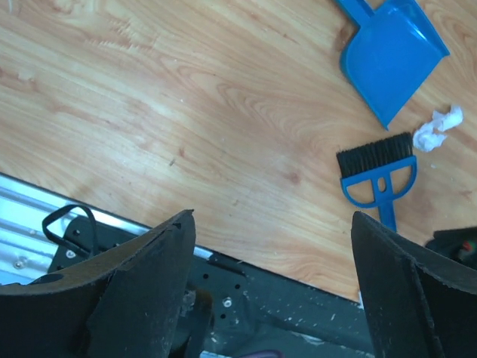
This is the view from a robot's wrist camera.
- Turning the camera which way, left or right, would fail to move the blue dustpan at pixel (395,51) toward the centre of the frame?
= left
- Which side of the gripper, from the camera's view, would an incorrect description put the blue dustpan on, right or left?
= left
